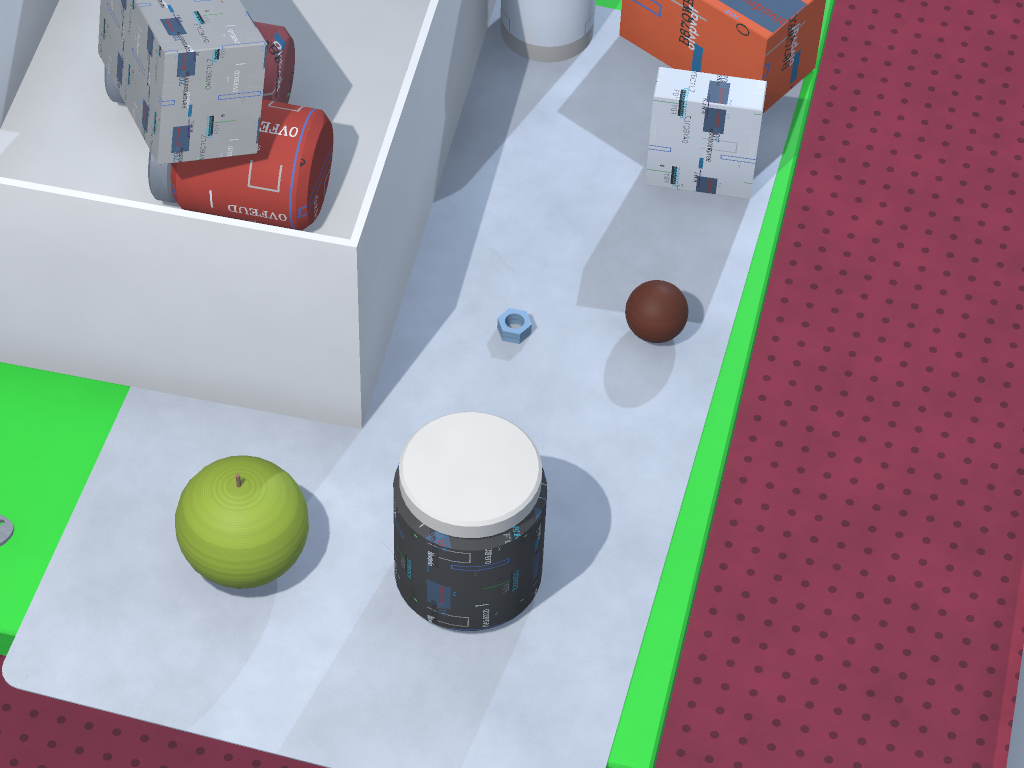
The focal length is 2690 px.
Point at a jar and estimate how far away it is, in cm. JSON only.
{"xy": [469, 521], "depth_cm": 147.8}
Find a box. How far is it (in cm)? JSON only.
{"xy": [704, 132], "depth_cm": 173.4}
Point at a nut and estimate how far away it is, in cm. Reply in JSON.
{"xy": [514, 319], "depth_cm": 170.2}
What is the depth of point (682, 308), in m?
1.676
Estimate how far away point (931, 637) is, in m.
2.326
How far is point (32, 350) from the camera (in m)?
1.659
